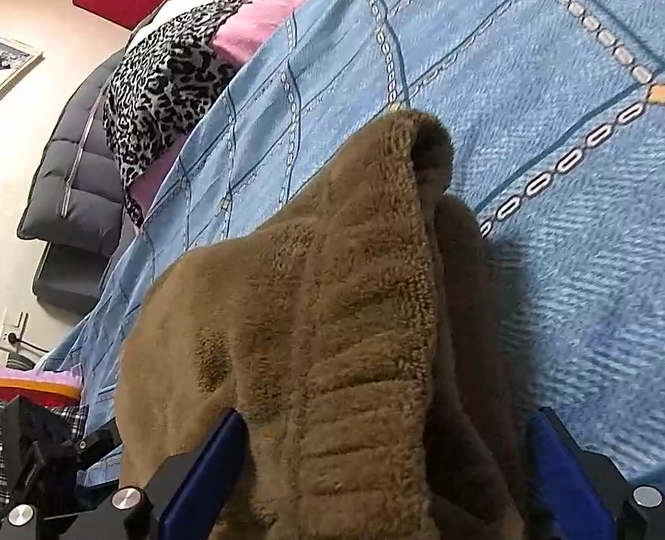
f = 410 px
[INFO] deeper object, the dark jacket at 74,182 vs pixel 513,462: The dark jacket at 74,182.
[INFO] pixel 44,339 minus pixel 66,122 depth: -0.3 m.
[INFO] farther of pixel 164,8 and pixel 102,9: Pixel 102,9.
